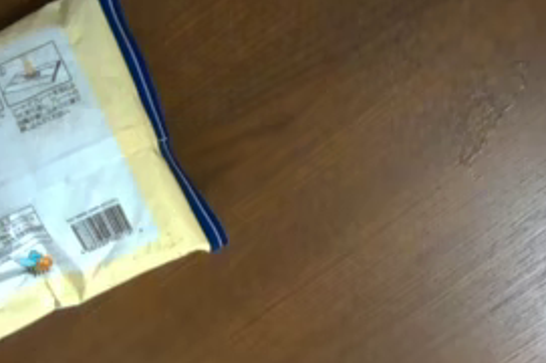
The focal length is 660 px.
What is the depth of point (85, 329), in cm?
34.7
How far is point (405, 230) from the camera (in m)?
0.349
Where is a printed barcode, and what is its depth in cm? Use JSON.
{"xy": [99, 226], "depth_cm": 30.5}
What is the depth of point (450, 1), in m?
0.327
